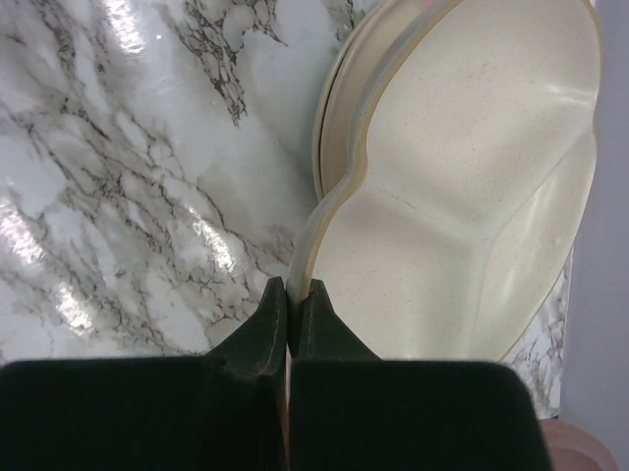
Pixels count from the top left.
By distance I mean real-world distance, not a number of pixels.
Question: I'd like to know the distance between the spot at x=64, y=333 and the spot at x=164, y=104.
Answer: 15.4 cm

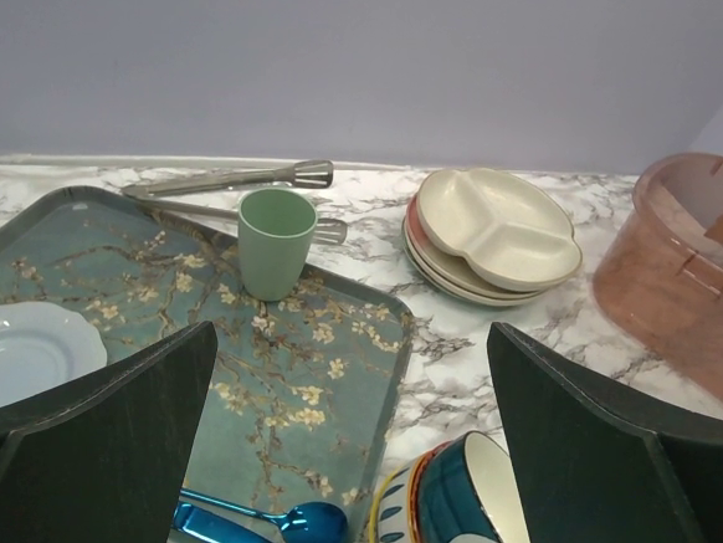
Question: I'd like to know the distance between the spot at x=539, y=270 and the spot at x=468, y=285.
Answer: 10.5 cm

